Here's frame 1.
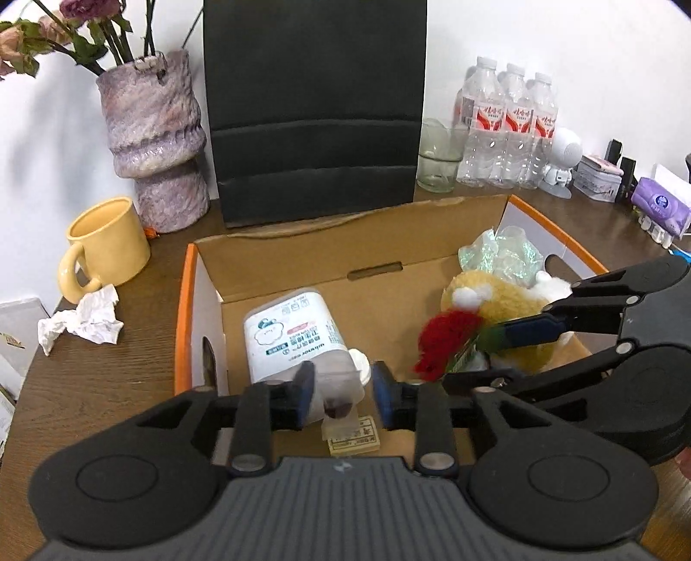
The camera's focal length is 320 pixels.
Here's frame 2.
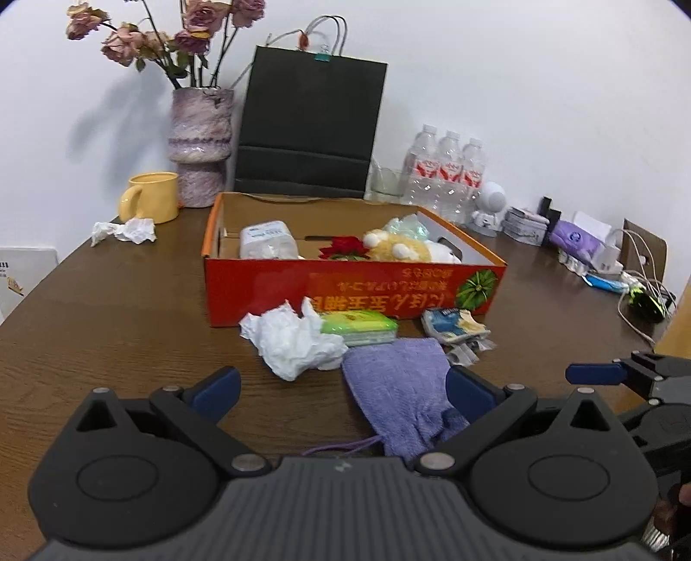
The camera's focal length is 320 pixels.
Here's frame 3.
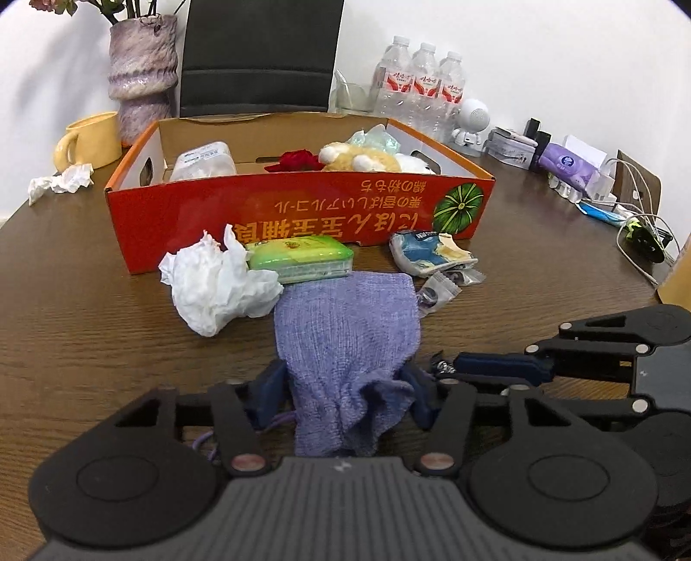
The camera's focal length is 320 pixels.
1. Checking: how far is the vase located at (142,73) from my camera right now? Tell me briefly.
Close to 36.2 cm.
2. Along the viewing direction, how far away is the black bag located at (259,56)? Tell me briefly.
Estimated at 41.2 cm.
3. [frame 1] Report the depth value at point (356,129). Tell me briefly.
About 35.5 cm.
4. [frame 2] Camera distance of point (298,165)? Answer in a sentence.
The depth is 57.6 cm.
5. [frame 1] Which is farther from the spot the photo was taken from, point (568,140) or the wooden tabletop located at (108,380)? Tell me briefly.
Looks like point (568,140).
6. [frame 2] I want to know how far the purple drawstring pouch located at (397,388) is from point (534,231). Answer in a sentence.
They're about 76.7 cm apart.
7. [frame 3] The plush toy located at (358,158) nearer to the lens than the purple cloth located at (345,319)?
nope
